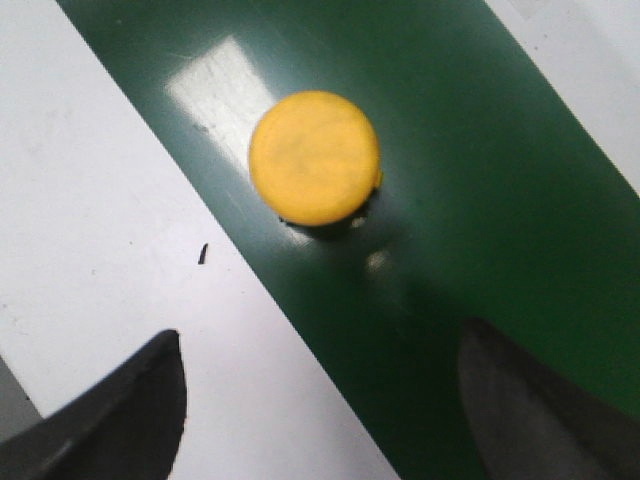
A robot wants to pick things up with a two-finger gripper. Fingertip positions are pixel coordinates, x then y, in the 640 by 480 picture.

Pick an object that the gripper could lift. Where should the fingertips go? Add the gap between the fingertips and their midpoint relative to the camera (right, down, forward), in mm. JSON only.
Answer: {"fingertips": [[234, 202], [402, 137]], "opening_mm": 60, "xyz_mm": [0, -19, 163]}

